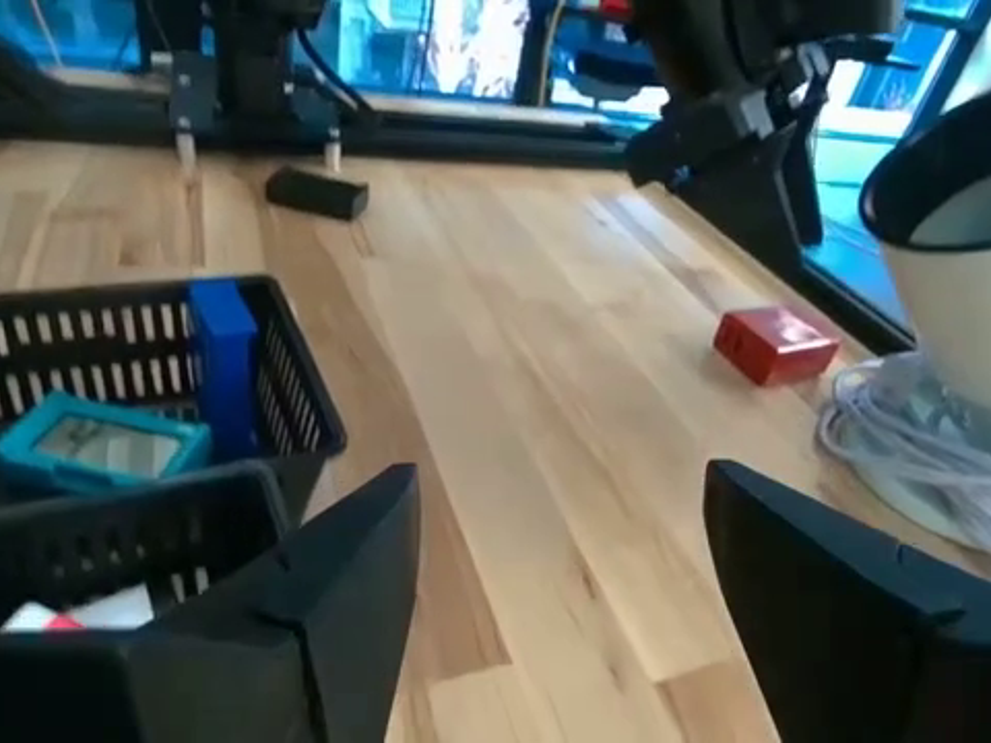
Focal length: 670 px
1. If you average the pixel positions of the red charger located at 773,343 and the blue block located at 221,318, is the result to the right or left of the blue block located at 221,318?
Right
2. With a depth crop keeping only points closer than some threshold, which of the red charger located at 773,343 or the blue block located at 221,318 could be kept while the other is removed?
The blue block
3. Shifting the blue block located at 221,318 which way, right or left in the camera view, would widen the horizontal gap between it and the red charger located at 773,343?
Left
